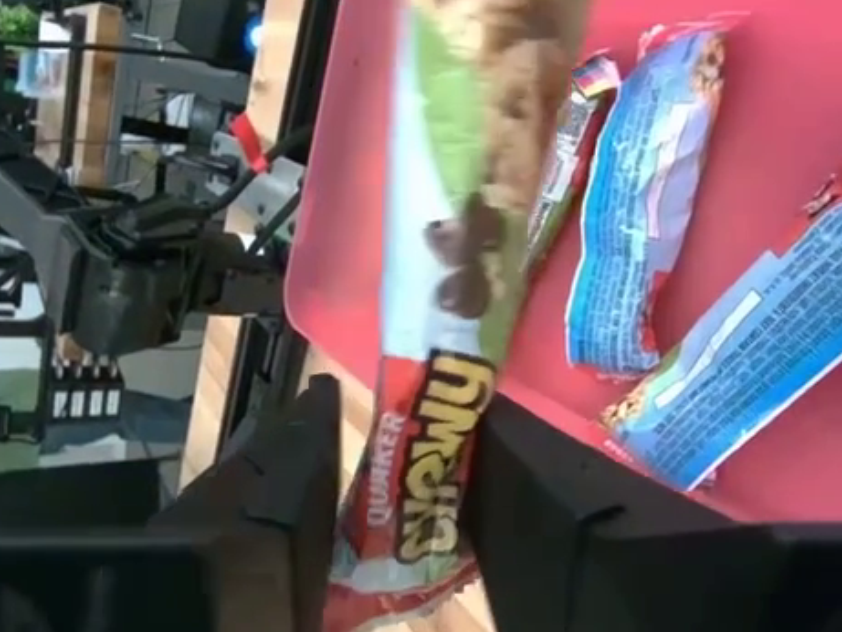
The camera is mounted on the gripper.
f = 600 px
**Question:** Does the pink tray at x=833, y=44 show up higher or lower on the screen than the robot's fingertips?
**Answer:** higher

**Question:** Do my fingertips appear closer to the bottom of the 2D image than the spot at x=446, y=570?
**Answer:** no

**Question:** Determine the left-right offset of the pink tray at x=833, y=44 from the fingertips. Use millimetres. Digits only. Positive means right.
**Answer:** 128

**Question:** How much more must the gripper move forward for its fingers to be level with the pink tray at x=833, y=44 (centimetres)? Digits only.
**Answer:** 8.8

